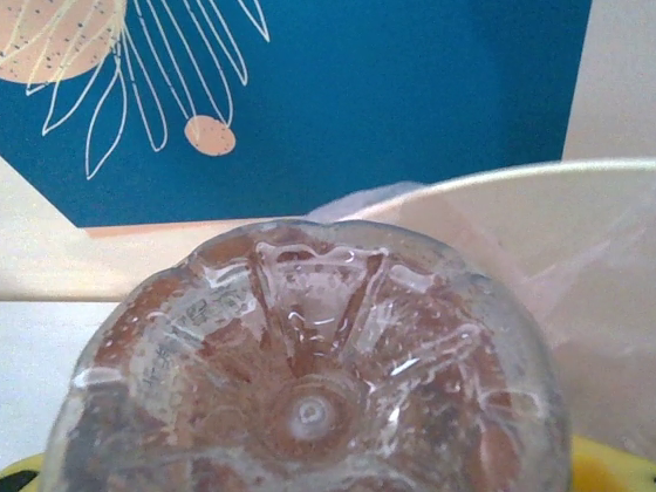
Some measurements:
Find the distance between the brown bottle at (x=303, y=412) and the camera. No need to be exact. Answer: It's 3 in away.
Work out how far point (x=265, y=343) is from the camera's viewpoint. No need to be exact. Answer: About 3 in.
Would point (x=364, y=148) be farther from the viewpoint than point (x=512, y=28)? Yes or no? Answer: Yes.
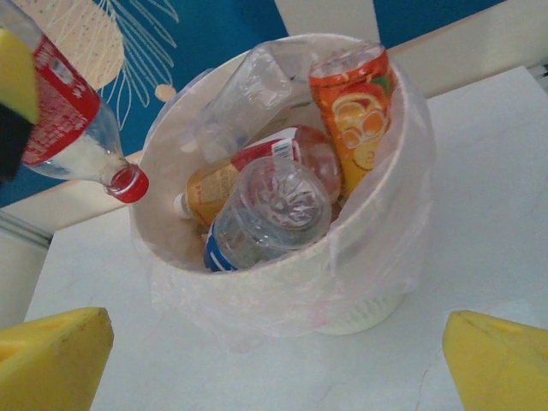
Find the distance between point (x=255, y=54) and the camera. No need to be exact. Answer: It's 14 in away.
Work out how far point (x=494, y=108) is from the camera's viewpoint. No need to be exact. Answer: About 21 in.
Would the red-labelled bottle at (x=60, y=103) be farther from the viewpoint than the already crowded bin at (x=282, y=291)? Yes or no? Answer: No.
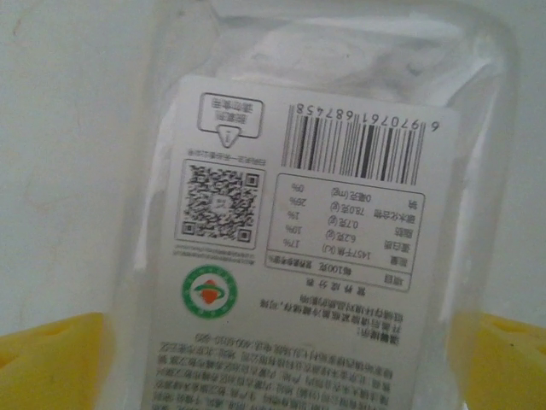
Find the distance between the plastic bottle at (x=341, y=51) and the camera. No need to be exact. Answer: It's 5 in away.
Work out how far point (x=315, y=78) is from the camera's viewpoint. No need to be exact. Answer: About 5 in.
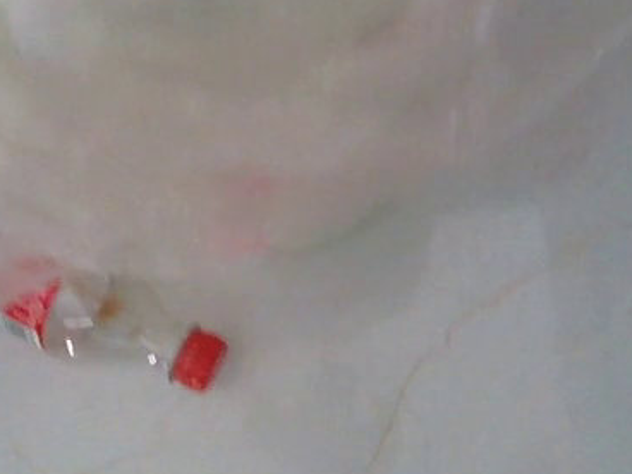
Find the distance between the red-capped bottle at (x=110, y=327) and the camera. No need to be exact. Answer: It's 14 in away.
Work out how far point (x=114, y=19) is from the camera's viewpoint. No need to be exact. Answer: About 3 in.
